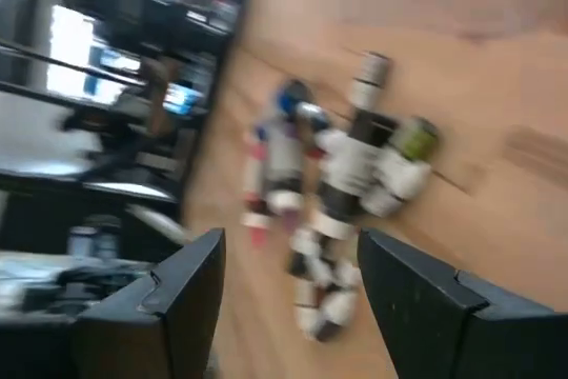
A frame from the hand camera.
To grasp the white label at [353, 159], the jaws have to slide right.
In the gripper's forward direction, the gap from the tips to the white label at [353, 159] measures 5 inches.
